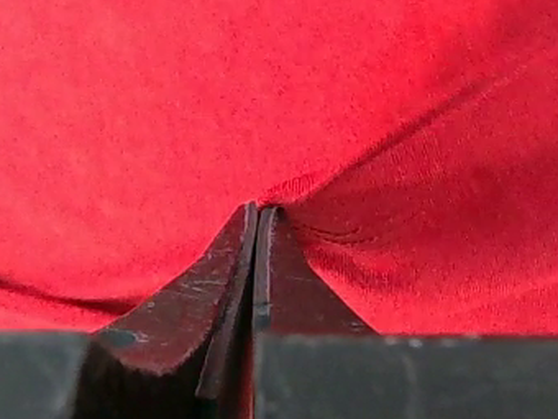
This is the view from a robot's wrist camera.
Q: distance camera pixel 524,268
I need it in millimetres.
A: 189 millimetres
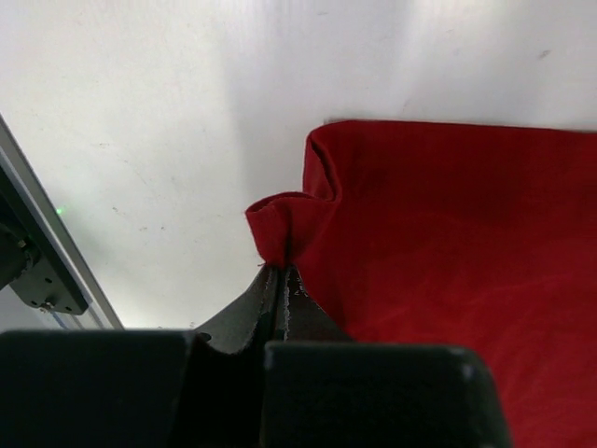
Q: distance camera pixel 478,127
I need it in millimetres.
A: 172 millimetres
